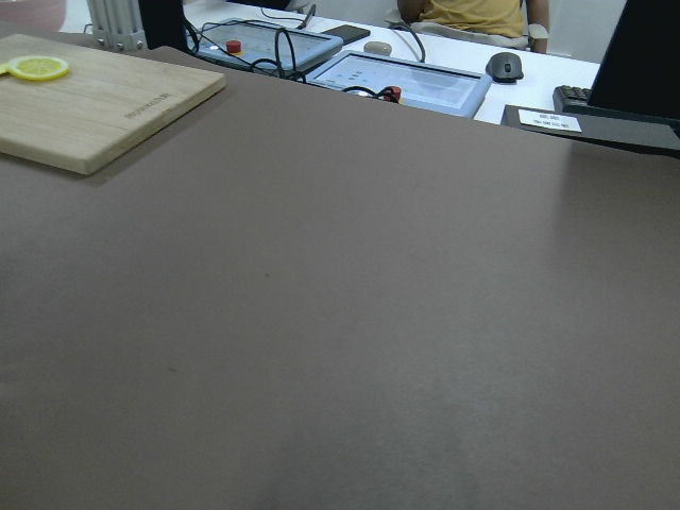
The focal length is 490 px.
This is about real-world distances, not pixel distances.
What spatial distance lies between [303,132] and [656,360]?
38.1 cm

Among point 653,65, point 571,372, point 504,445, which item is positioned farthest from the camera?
point 653,65

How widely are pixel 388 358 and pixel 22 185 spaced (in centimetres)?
34.8

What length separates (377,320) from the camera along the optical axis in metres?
0.325

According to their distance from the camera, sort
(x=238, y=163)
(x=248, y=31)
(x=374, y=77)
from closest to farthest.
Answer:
(x=238, y=163), (x=374, y=77), (x=248, y=31)

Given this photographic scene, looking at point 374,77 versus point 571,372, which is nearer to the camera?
point 571,372

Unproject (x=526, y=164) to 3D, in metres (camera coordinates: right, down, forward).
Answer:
(0.189, -0.091, 0.502)

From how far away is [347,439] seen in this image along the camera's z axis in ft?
0.847

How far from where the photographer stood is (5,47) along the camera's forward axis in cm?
63.6

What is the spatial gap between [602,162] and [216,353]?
43.9 cm

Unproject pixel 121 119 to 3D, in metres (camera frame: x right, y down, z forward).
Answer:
(-0.220, -0.134, 0.491)

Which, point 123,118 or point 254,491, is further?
point 123,118

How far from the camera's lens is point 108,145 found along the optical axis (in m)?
0.451

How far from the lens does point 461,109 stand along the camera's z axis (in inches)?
30.22

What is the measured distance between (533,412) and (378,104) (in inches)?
16.62

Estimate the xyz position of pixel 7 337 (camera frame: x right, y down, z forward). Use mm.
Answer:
(-201, 51, 296)

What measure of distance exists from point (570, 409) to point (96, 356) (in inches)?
10.88

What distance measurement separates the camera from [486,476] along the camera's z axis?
0.812 ft

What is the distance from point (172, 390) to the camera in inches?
10.80

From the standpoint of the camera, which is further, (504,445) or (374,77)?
(374,77)

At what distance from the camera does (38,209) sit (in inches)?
15.58

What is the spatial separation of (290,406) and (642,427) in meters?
0.197

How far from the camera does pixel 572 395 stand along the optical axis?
11.33 inches
